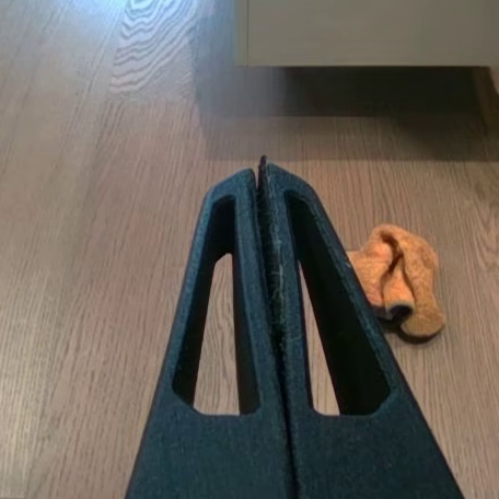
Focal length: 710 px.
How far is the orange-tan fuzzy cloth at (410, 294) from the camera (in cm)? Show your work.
Actual span ≈ 13.9 cm
Endpoints: (376, 227), (431, 336)
Span in pixels = √((431 - 376)² + (336 - 227)²) = 122 px
Depth = focal length × actual span / span in pixels = 710 × 13.9 / 122 = 80.9 cm
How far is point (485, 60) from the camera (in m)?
0.924
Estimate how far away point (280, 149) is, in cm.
101.7
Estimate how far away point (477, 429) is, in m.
0.720
